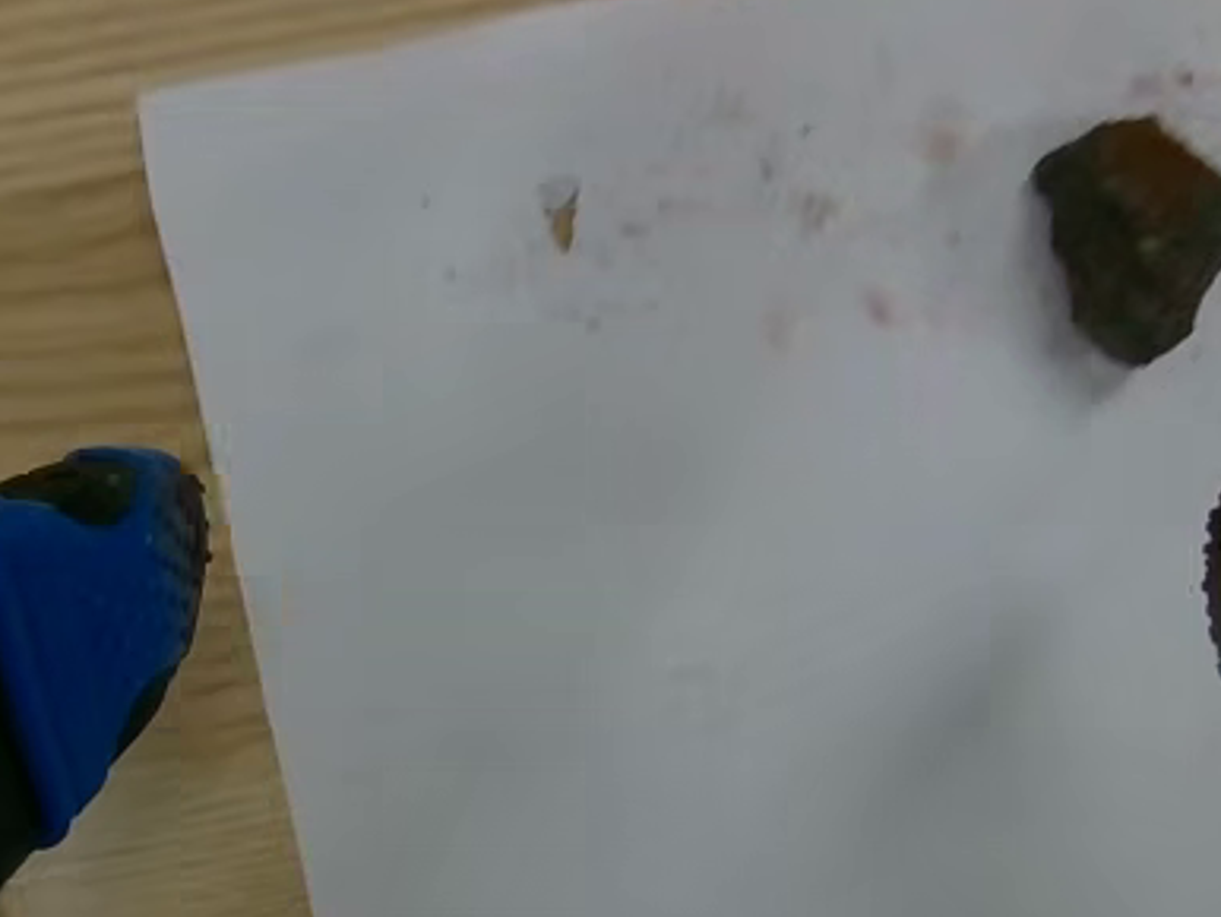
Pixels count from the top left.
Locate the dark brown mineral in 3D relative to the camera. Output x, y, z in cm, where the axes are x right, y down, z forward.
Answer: (6.3, -3.2, 14.3)
